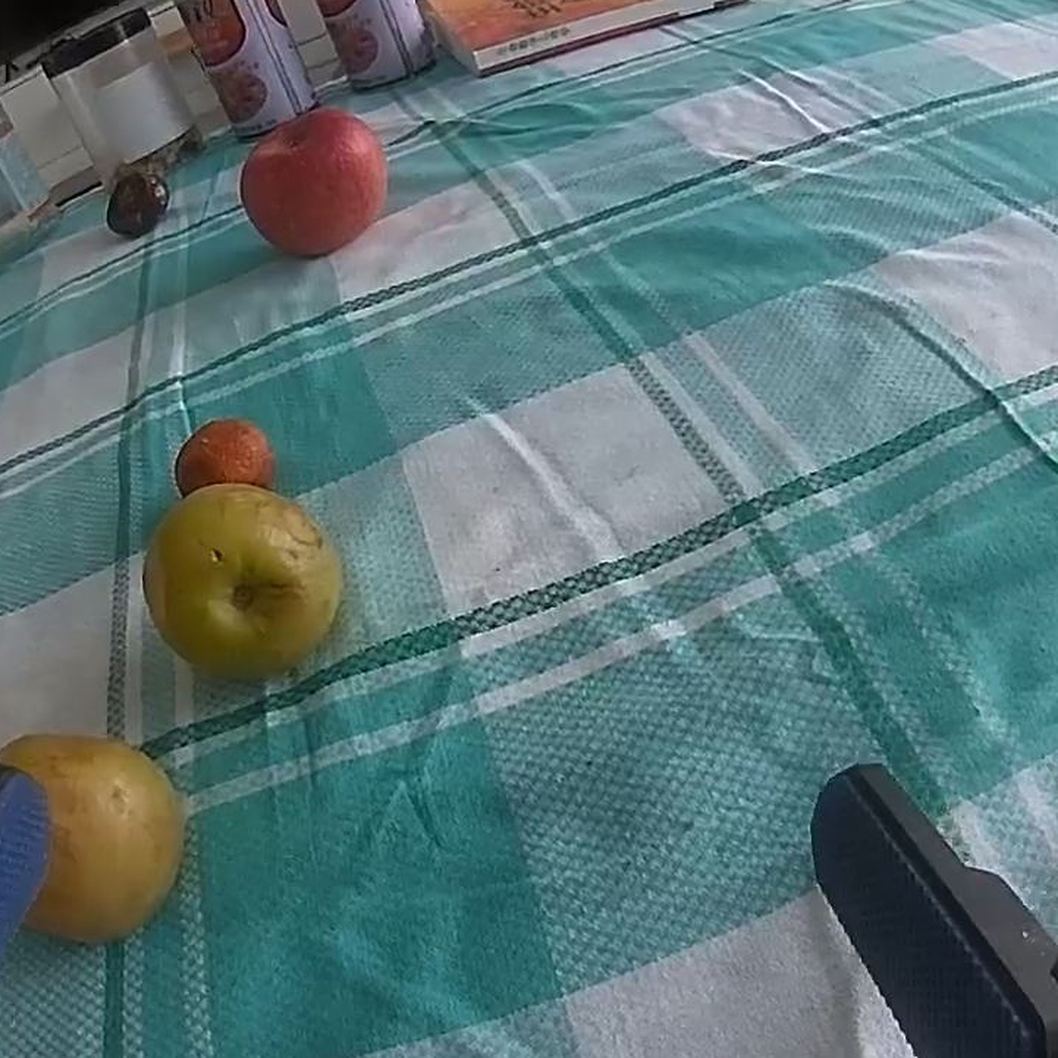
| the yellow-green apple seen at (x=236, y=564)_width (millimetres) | 49 |
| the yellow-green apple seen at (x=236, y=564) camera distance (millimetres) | 208 |
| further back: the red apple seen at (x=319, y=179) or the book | book |
